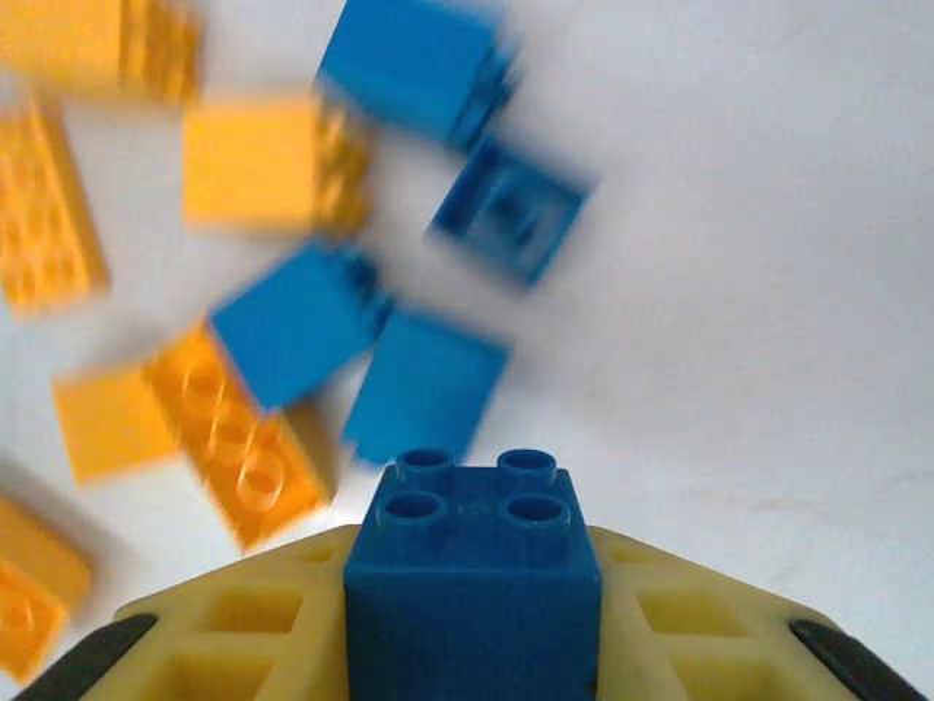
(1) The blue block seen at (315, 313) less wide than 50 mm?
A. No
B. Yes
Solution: B
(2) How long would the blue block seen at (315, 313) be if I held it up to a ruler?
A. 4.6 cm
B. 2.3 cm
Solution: A
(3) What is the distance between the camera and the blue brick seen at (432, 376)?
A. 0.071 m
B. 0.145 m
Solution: B
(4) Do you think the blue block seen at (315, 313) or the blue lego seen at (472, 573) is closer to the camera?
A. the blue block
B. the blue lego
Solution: B
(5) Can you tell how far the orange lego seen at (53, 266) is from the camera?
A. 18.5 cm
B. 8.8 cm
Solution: A
